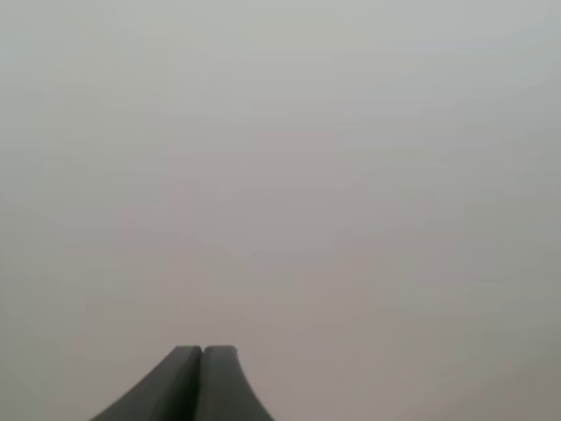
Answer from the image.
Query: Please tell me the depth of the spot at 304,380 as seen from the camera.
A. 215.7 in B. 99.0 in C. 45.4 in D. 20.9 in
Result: D.
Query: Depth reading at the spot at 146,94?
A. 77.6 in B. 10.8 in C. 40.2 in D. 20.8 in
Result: D.
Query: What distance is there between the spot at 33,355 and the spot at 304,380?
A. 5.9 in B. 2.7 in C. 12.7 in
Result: C.
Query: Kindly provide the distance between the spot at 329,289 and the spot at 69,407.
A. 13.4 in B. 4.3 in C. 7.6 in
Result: A.
